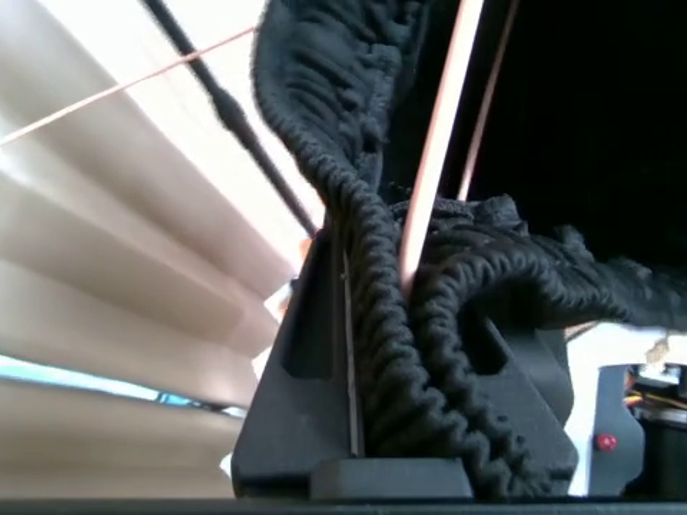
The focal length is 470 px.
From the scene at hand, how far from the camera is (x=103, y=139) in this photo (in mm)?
684

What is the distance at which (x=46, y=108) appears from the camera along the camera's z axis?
0.585 metres

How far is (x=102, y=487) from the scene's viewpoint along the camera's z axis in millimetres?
809

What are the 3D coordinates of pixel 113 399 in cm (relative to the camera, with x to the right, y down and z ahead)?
(-38.2, 23.7, 76.9)

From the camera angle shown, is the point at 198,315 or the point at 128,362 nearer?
the point at 128,362

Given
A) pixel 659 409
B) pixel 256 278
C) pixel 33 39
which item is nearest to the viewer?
pixel 33 39

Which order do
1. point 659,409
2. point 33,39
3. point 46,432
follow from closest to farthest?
point 33,39 → point 46,432 → point 659,409

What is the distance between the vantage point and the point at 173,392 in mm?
908

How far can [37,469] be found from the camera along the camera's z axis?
70.7 cm

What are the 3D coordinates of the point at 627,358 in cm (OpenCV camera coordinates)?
(53.5, 19.1, 88.0)

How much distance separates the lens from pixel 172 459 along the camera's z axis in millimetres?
1017

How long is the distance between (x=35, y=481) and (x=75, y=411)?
0.387ft

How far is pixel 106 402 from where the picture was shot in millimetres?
753

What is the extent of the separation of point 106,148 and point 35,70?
6.02 inches

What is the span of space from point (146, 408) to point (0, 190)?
0.469 metres

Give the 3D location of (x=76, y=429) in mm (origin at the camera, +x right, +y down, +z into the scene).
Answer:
(-422, 273, 730)

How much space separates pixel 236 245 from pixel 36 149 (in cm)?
53.5

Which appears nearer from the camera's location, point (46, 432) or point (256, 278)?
point (46, 432)

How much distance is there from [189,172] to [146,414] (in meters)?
0.450

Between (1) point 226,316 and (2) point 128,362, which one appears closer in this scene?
(2) point 128,362

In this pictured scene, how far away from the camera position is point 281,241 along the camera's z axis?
1245 millimetres

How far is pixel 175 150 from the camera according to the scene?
794 millimetres

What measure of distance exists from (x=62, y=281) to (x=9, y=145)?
22.7 cm
